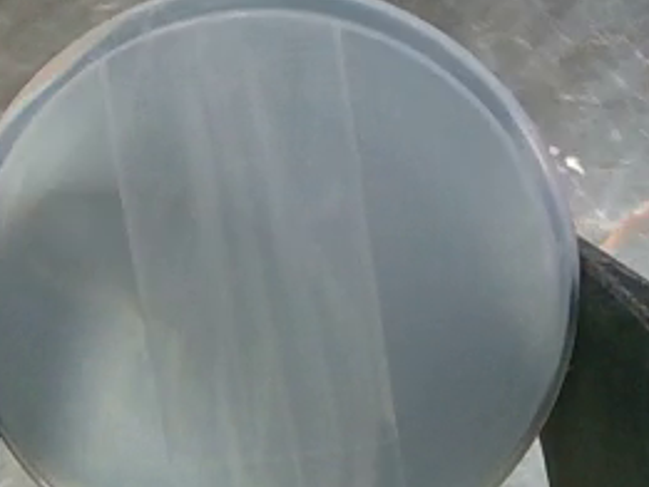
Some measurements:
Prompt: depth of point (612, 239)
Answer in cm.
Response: 30.5cm.

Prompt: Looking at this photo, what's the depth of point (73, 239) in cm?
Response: 11.9cm.

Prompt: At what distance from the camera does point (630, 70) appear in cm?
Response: 30.0cm.

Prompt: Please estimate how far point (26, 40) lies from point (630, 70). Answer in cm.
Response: 19.8cm.

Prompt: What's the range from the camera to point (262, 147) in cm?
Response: 11.6cm.

